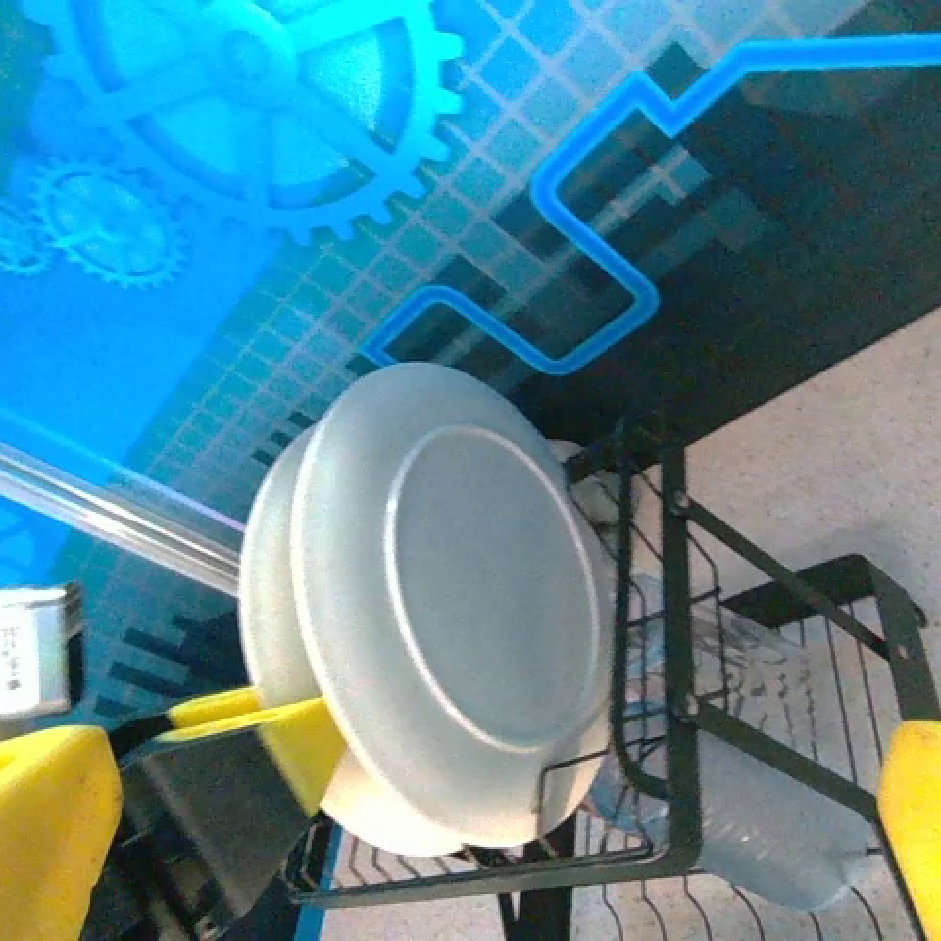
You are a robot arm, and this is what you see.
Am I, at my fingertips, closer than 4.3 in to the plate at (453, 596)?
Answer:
nope
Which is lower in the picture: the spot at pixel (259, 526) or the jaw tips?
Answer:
the jaw tips
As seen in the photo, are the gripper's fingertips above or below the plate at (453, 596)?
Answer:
below
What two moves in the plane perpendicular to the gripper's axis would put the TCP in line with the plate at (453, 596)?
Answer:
0.6 in left / 3.8 in down
